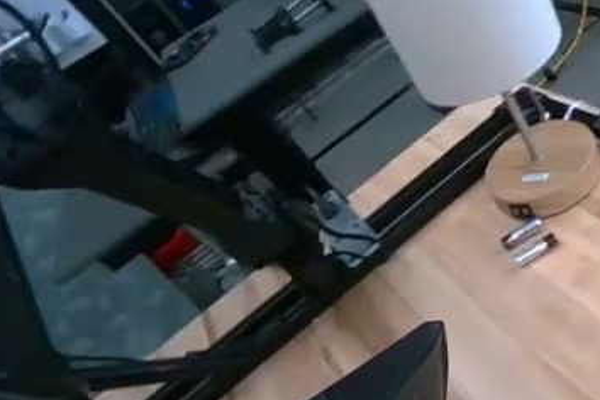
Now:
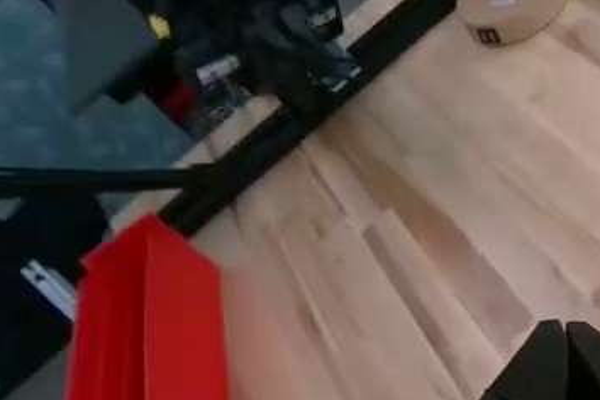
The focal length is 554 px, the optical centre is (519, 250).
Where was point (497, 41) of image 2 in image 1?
[530, 216]
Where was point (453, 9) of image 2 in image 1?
[480, 178]
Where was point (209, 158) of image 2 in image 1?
[205, 342]
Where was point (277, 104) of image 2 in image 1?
[285, 279]
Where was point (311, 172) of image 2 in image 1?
[322, 355]
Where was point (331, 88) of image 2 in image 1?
[347, 264]
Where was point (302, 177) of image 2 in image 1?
[312, 360]
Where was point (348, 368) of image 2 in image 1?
out of view
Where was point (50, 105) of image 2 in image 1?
[34, 260]
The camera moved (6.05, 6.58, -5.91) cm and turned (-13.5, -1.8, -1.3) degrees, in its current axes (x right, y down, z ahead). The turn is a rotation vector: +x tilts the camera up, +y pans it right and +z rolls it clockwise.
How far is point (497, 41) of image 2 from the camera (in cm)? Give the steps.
Same point in image 1: (530, 216)
Lens distortion: small
Corrected for the turn = (530, 216) rotated by (13.5, 1.8, 1.3) degrees = (551, 81)
Shift in x = 551 - 497 = 54 px
Pixels from centre = 551 - 519 = 32 px
Depth = (focal length * move right - pixels from centre * move ahead) / shift = (554 * 6.05 - 32 * (-5.91)) / 54 = (3351.7 - (-189.12)) / 54 = 3540.82 / 54 = 65.6 cm
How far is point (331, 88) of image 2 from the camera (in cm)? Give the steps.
Same point in image 1: (347, 264)
Lens distortion: small
Corrected for the turn = (347, 264) rotated by (13.5, 1.8, 1.3) degrees = (363, 128)
Shift in y = 128 - 88 = 40 px
Pixels from centre = 128 - 250 = -122 px
Depth = (focal length * move down - pixels from centre * move ahead) / shift = (554 * 6.58 - (-122) * (-5.91)) / 40 = (3645.32 - 721.02) / 40 = 2924.3 / 40 = 73.1 cm
